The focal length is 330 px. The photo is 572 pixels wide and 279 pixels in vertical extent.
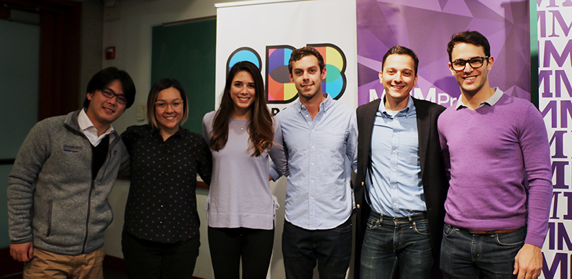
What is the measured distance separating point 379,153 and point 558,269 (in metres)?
1.30

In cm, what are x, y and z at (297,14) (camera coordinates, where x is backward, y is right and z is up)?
(-251, 9, 96)

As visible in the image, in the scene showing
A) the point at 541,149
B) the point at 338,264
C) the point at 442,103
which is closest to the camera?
the point at 541,149

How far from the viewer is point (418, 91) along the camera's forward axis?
88.4 inches

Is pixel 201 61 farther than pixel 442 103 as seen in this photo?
Yes

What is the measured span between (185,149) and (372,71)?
55.1 inches

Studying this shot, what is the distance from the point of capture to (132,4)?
3713 millimetres

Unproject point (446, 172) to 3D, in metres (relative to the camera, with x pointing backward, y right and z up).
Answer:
(-1.81, 0.89, -0.18)

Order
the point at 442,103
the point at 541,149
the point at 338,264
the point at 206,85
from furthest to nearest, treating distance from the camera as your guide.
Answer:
the point at 206,85 → the point at 442,103 → the point at 338,264 → the point at 541,149

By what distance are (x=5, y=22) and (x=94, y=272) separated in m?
3.05

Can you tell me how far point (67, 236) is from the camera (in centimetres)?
165

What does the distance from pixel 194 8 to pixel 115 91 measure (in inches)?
74.9

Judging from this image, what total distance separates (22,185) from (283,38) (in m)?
1.87

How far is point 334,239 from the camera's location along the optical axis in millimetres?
1830

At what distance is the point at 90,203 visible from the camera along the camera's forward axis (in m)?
1.70

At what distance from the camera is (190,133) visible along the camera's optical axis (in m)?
1.94

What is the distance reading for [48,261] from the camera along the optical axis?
1.63 metres

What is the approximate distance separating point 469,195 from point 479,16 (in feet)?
4.13

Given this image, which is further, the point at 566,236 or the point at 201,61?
the point at 201,61

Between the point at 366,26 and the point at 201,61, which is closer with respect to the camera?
the point at 366,26

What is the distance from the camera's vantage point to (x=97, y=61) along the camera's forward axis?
12.7ft

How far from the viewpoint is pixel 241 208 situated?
181cm

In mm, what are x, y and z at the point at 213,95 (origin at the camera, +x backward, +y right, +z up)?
(-3355, -742, 448)
